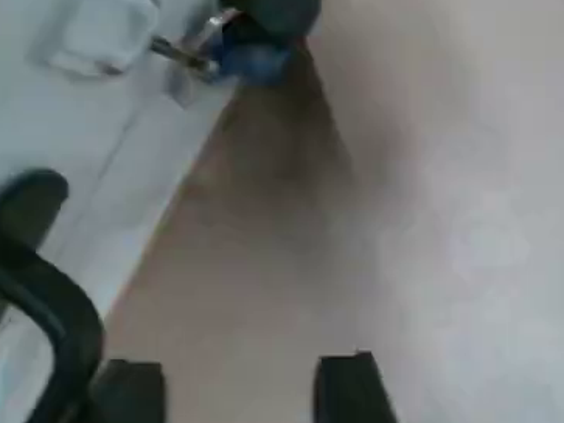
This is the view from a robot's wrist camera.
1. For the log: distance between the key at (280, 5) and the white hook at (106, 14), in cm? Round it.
I get 7 cm.
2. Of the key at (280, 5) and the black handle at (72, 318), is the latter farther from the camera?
nope
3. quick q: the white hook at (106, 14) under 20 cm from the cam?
yep
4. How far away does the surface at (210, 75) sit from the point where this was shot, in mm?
Close to 171 mm.
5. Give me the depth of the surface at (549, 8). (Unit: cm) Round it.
The depth is 25 cm.
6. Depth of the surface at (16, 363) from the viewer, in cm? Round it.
The camera is 19 cm from the surface at (16, 363).
